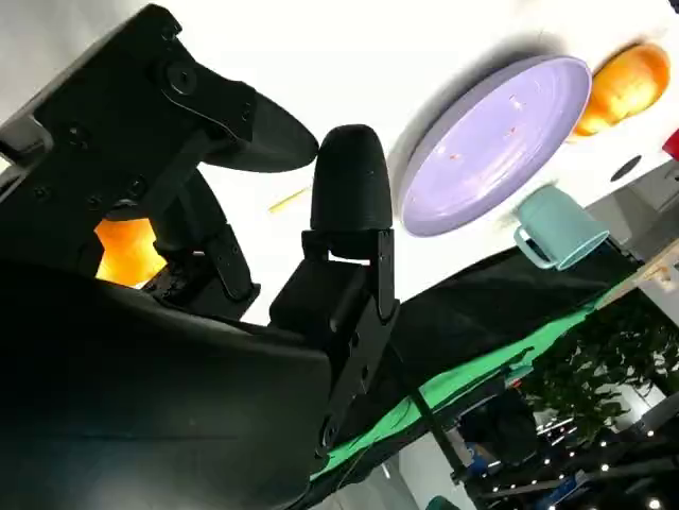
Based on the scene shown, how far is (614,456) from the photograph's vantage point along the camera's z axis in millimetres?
4611

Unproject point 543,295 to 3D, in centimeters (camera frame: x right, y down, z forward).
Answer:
(51.8, 9.4, 105.5)

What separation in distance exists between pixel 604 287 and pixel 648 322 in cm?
325.8

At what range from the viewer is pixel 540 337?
1135 mm

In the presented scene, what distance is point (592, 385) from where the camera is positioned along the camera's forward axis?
3978mm

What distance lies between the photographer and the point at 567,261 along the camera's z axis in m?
0.554

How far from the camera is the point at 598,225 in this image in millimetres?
523

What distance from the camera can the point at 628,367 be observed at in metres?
3.830

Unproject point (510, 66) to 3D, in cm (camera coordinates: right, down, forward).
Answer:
(12.0, -13.6, 29.1)

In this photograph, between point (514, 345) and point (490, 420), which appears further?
point (490, 420)

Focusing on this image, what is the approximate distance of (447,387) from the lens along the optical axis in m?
1.039

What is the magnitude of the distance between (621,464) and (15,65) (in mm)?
5969

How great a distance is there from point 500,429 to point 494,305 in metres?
2.762

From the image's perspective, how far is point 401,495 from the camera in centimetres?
153.3

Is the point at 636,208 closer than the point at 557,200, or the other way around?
the point at 557,200

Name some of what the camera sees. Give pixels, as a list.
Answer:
- bread [131,250]

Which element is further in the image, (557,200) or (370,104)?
(557,200)

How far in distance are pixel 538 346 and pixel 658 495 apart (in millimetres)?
4729
